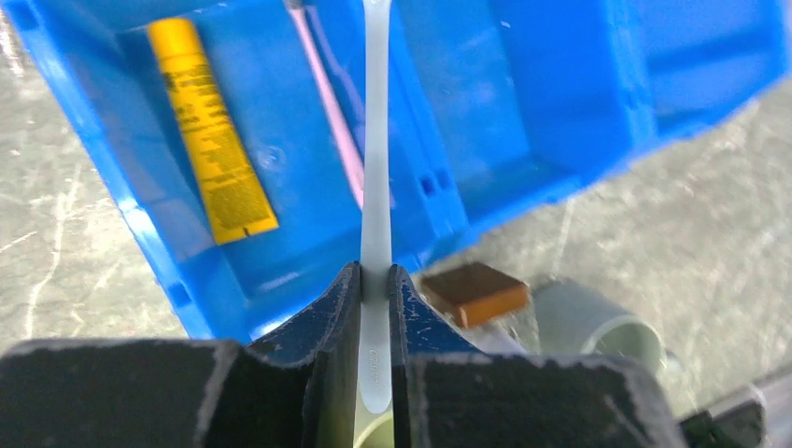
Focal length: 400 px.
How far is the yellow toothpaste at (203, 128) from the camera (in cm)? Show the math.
Actual span ≈ 3.5 cm
Endpoints: (181, 136), (231, 119)
Span in pixels = √((231 - 181)² + (136 - 119)²) = 53 px
Depth = focal length × actual span / span in pixels = 400 × 3.5 / 53 = 26.4 cm
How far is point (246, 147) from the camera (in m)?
0.30
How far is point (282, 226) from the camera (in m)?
0.31
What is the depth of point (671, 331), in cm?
46.4
